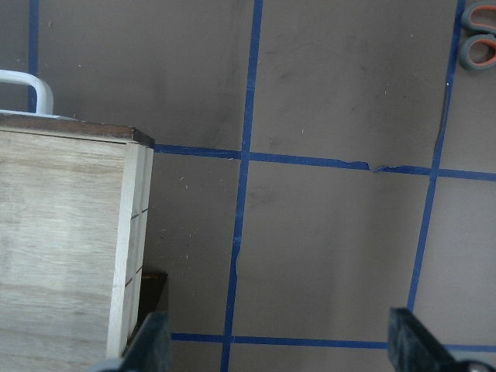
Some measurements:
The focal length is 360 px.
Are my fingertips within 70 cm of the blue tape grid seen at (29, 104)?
yes

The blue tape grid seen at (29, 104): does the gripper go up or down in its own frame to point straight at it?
up

